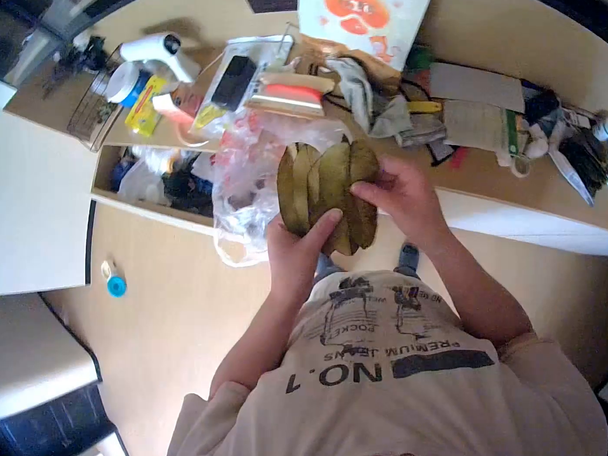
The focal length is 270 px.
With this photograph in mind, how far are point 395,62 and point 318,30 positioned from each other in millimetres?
164

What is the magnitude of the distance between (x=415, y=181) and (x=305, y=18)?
14.83 inches

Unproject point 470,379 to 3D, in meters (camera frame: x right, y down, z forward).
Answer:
(0.146, 0.145, 0.184)

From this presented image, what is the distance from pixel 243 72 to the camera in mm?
558

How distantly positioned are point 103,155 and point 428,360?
1220 millimetres

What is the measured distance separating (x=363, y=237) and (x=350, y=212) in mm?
36

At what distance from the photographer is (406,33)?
1.047ft

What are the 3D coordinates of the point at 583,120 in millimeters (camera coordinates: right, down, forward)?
(698, -274, 354)

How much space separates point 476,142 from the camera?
444 mm

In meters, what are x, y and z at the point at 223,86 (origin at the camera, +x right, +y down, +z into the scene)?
(-0.204, -0.330, 0.560)

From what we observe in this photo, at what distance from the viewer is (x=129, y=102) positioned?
2.097 feet

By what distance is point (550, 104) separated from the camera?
1.248 ft

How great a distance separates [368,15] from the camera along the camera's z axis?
1.069ft

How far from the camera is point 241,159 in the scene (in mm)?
528

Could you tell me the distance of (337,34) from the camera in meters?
0.401

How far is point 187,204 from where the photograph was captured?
29.50 inches
